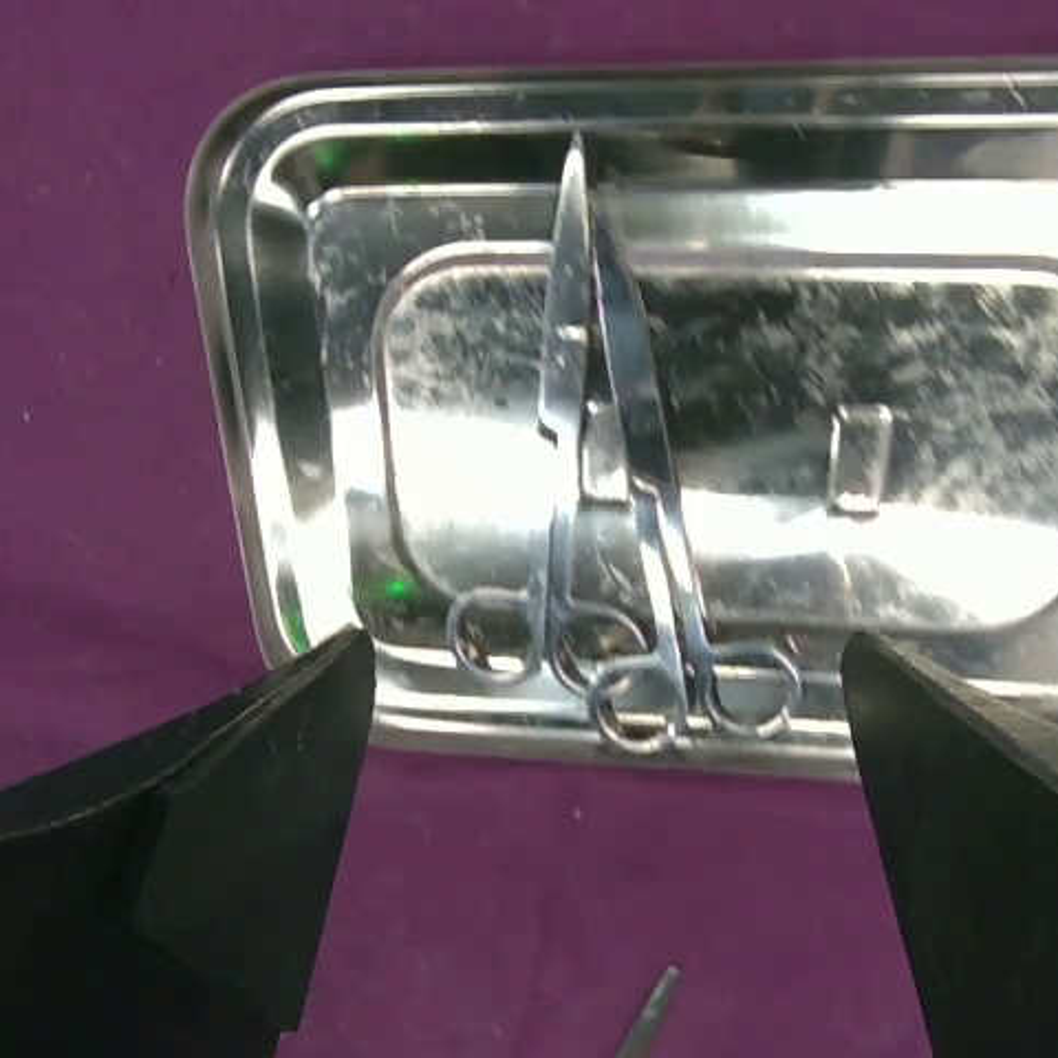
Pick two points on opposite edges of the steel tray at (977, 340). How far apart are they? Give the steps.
Physical size ≈ 17.0 cm
Edge pixels: (743, 71), (755, 768)
Size in pixels = √((755 - 743)² + (768 - 71)²) = 697 px
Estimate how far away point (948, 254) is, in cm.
18.3
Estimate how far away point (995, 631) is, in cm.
21.3
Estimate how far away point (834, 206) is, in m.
0.182
